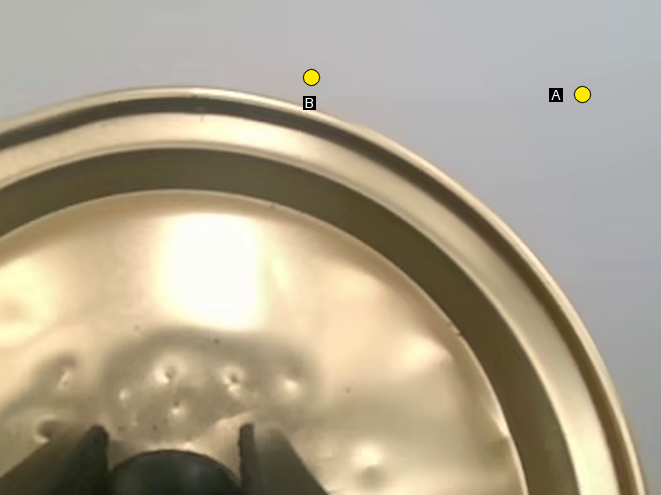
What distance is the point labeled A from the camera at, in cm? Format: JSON {"value_cm": 43.5}
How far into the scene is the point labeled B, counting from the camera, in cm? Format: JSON {"value_cm": 39.9}
